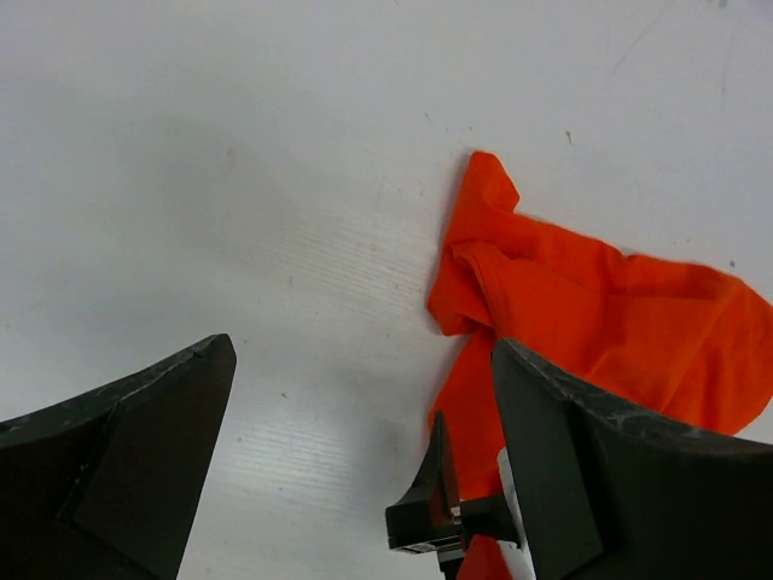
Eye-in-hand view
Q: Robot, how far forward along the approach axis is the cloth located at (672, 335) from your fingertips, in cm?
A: I'd say 12.7 centimetres.
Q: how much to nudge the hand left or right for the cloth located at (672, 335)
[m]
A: 0.233 metres right to line up with the cloth located at (672, 335).
